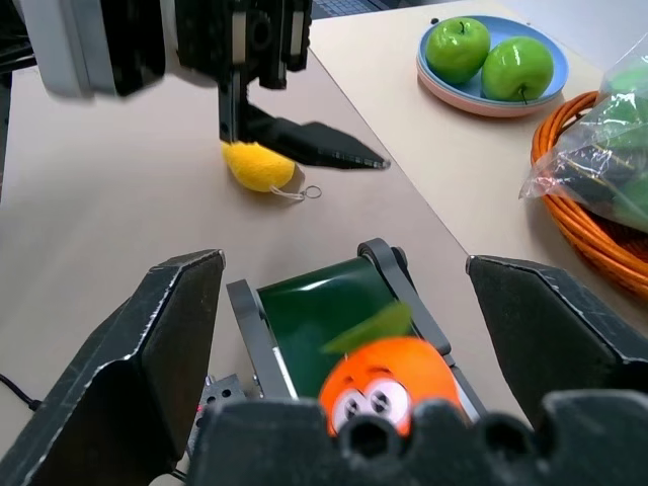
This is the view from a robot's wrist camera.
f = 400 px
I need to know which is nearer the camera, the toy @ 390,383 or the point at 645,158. The toy @ 390,383 is closer.
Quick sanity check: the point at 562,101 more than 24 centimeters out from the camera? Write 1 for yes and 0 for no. 1
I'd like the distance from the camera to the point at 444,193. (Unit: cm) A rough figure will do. That's 40 centimeters.
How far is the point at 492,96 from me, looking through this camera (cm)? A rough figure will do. About 46 centimeters from the camera.
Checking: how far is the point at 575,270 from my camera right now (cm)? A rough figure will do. Estimated at 34 centimeters.
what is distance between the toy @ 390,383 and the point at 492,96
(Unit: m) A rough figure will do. Straight line: 0.40 meters.
